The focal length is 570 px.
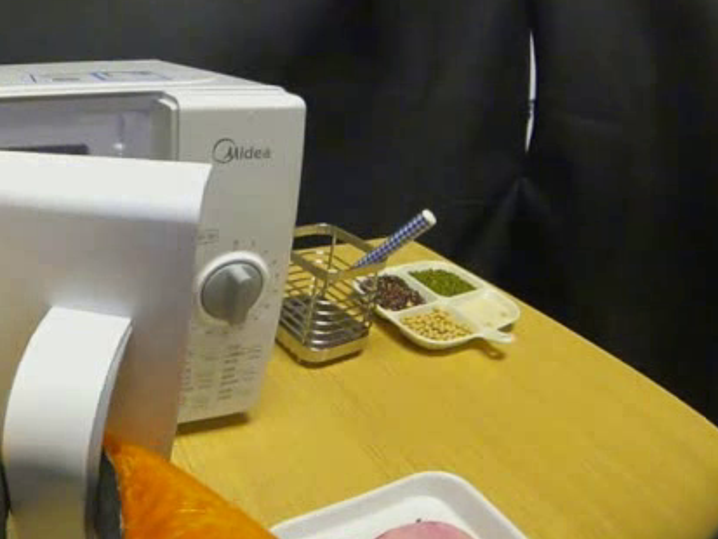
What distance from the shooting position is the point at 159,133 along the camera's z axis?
9.62 inches

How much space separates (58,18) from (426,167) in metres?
0.61

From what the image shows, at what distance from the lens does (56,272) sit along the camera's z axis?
0.11 meters

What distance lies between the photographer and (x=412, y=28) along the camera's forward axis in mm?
804

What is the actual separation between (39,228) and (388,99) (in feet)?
2.54

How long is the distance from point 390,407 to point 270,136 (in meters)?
0.26

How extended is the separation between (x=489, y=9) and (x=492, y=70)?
119mm

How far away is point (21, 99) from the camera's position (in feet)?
0.67

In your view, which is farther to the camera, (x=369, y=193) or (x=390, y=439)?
(x=369, y=193)

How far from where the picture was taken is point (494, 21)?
0.90 m

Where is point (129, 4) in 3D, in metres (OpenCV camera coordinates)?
(-0.247, -0.362, 0.552)

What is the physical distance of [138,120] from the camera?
9.69 inches

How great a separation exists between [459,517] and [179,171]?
30.5 cm

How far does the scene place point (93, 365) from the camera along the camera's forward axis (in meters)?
0.11

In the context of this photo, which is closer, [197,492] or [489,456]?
[197,492]

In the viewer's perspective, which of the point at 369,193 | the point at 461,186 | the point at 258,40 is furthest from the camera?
the point at 461,186

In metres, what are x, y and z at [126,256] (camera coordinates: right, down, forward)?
(-0.049, -0.003, 0.111)

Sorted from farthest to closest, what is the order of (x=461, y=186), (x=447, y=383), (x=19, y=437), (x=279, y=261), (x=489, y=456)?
(x=461, y=186) → (x=447, y=383) → (x=489, y=456) → (x=279, y=261) → (x=19, y=437)

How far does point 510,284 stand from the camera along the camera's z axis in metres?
1.09

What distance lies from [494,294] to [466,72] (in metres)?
0.49

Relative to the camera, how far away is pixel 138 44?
576 mm

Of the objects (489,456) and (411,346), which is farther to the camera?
(411,346)

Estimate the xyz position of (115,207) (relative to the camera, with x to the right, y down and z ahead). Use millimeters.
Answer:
(-50, -14, 105)
